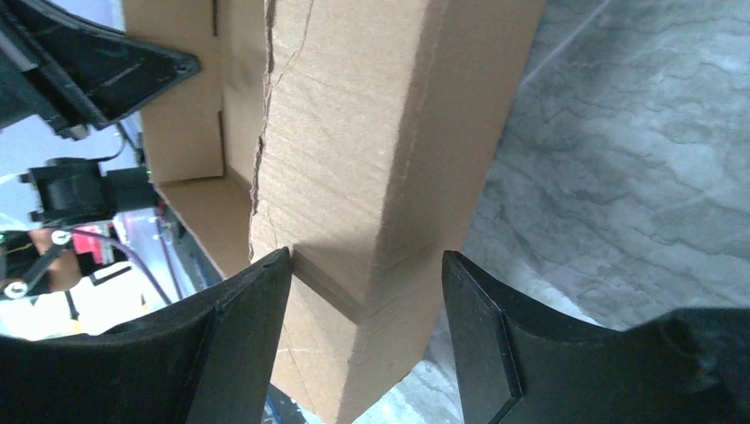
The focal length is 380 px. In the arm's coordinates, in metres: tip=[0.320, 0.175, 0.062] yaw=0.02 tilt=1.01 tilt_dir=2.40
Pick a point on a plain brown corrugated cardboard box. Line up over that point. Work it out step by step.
Plain brown corrugated cardboard box: at (326, 136)
Spot straight below the gripper: (367, 258)
Offset right in the picture ~ 0.007 m, after correcting for the viewing angle (in raw pixels, the point is left of the landing spot)
Offset up in the picture ~ 0.048 m
Picture right, in the arm's axes = (cos(yaw), sin(yaw)) = (cos(0.02), sin(0.02)) = (1.000, 0.020)
Picture up, in the arm's axes = (-sin(yaw), cos(yaw)) = (-0.020, 1.000)
Move = offset right * picture right + offset up * picture up = 0.007 * (1.000, 0.020) + 0.048 * (-0.020, 1.000) = (0.006, 0.048) m
Target = tip + move = (0.320, 0.175) + (0.006, 0.048) = (0.326, 0.223) m
Length of the move = sqrt(0.006**2 + 0.048**2) = 0.048 m
Lined up already (within 0.02 m)? 0.048 >= 0.02, so no
